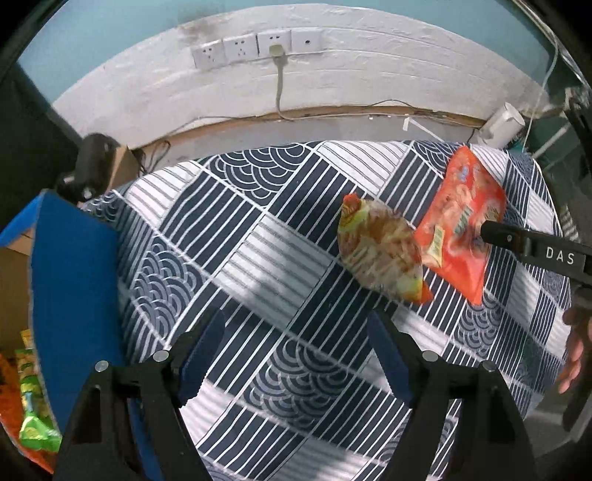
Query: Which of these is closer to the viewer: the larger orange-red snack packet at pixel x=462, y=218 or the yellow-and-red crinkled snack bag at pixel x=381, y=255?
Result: yellow-and-red crinkled snack bag
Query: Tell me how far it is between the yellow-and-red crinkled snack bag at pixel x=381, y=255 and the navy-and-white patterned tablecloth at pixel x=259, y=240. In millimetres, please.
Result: 98
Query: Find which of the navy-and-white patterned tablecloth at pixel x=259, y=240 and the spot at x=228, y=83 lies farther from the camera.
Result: spot at x=228, y=83
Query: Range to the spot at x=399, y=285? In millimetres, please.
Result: 138
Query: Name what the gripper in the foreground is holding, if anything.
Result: Nothing; its jaws are open and empty
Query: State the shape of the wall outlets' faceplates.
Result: Roughly square
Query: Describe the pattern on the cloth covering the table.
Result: It is a navy-and-white patchwork of stripes and overlapping wave-like arcs.
